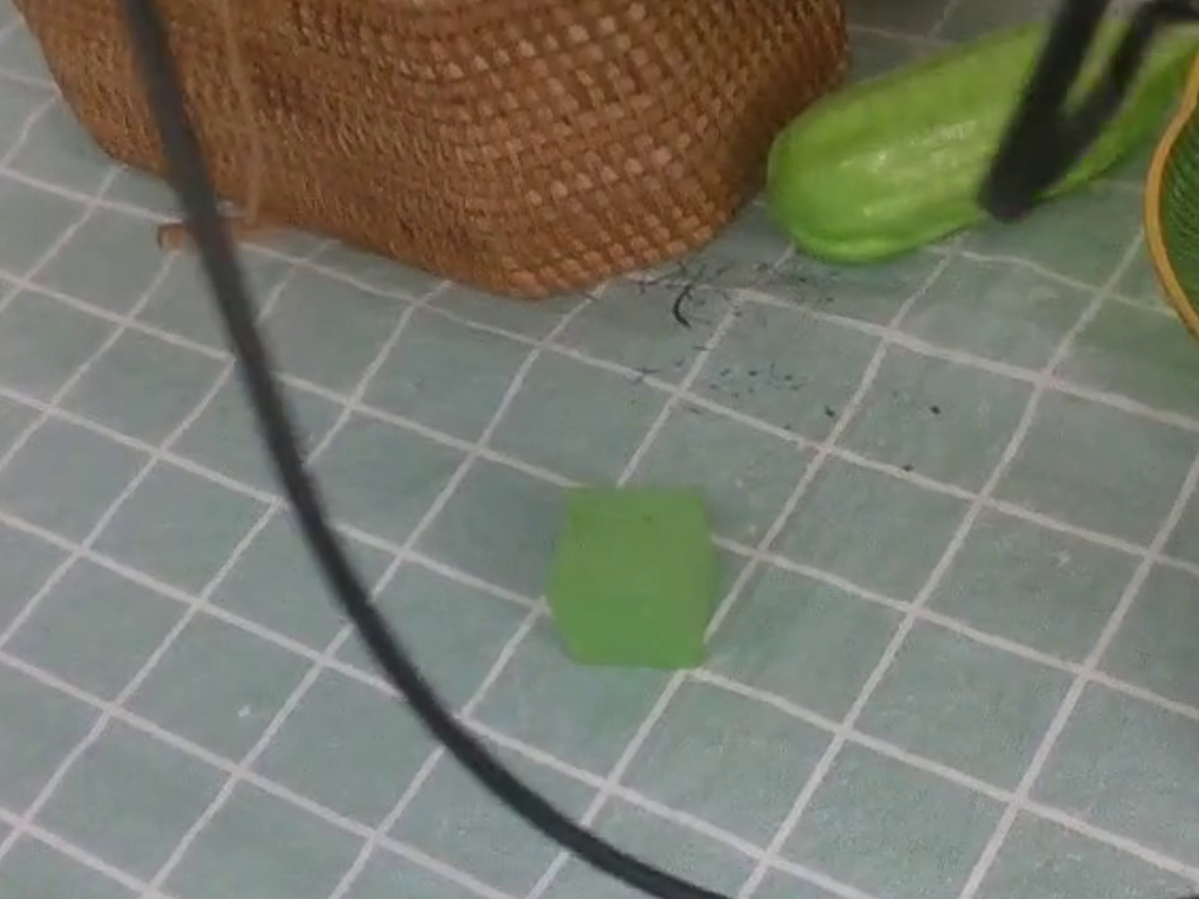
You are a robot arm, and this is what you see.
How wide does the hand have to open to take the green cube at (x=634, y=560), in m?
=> 0.043 meters
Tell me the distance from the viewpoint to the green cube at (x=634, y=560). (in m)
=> 0.492 meters
